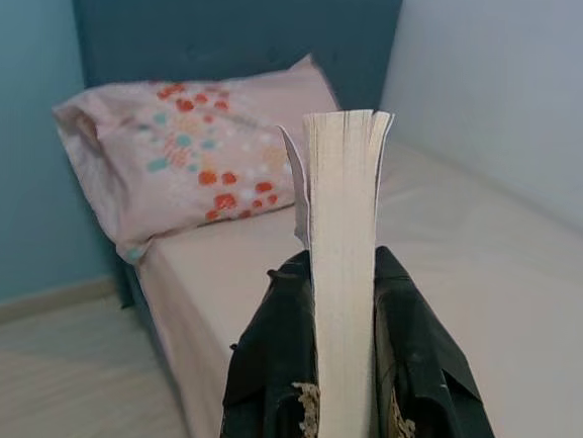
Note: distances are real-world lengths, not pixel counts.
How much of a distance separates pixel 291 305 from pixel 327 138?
1.67 inches

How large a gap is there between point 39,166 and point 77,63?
25.2cm

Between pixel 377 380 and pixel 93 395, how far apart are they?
104.9cm

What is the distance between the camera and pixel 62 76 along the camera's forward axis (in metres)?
0.876

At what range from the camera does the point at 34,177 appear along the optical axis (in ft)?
3.105

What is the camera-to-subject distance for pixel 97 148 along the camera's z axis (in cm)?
85.5

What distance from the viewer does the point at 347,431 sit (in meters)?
0.076

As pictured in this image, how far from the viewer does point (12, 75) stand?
0.832 m

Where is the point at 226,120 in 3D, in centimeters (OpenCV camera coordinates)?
(-13.2, -20.2, 84.0)

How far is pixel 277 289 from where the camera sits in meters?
0.087

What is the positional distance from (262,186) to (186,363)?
362 millimetres

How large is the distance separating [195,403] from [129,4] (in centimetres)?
75.5

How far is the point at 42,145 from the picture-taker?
92.2cm

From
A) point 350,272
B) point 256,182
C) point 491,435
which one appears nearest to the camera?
point 491,435

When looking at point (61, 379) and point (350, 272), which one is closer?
point (350, 272)

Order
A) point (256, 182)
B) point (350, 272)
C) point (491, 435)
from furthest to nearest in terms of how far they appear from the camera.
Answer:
1. point (256, 182)
2. point (350, 272)
3. point (491, 435)

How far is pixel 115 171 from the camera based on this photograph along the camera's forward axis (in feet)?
2.551

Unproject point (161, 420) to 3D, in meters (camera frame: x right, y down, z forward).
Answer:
(-0.284, 0.439, 0.893)

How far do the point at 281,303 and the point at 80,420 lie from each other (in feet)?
3.326

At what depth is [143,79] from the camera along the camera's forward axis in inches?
34.99

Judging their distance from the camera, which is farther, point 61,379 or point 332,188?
point 61,379

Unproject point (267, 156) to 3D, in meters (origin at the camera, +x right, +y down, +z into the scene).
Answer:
(-0.049, -0.129, 0.840)
